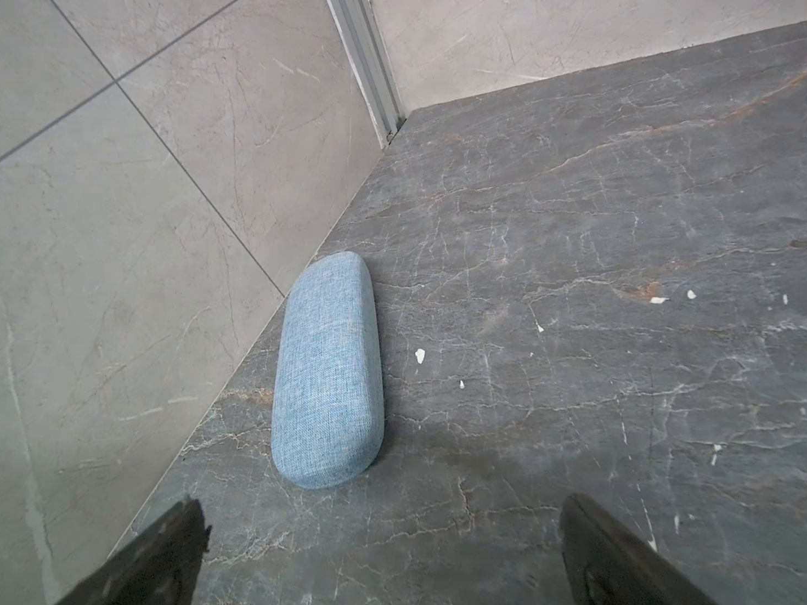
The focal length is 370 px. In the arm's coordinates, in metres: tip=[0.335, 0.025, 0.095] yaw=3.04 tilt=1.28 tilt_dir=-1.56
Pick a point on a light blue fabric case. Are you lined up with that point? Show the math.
Light blue fabric case: pixel (327, 371)
Spot straight below the gripper: (454, 592)
Offset right in the image ≈ -0.049 m
Offset up in the image ≈ 0.092 m
Image right, in the arm's axes = (cos(yaw), sin(yaw)) = (cos(3.04), sin(3.04)) = (-0.995, 0.101)
Image up, in the arm's axes = (-sin(yaw), cos(yaw)) = (-0.101, -0.995)
Move = offset right × image right + offset up × image up = -0.049 × (-0.995, 0.101) + 0.092 × (-0.101, -0.995) = (0.039, -0.096) m
Target = tip + move = (0.335, 0.025) + (0.039, -0.096) = (0.374, -0.071) m
Distance to move = √(0.039² + (-0.096)²) = 0.104 m
Lined up (within 0.02 m)? 0.104 ≥ 0.02, so no
